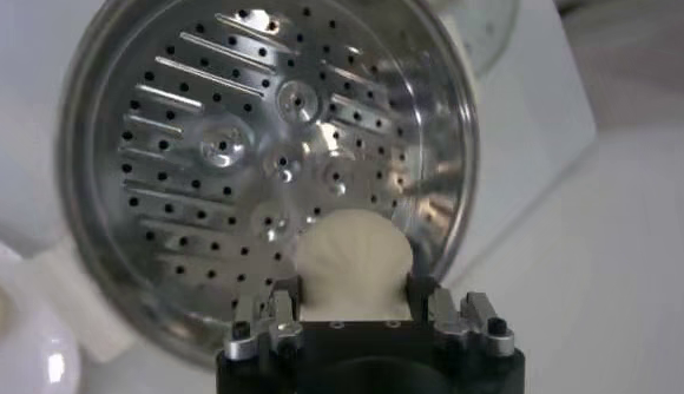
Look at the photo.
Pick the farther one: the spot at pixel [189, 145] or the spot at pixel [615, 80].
the spot at pixel [615, 80]
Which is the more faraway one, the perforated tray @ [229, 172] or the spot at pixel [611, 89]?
the spot at pixel [611, 89]
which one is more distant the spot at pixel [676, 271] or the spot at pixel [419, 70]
the spot at pixel [676, 271]
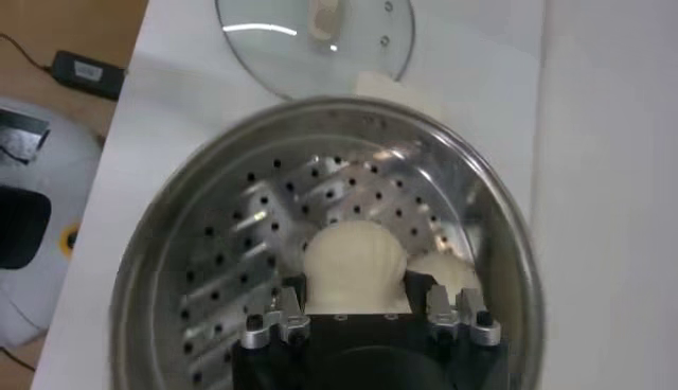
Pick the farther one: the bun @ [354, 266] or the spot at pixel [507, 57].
the spot at pixel [507, 57]
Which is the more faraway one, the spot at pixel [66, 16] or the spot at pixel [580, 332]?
the spot at pixel [66, 16]
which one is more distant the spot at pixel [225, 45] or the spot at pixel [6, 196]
the spot at pixel [6, 196]
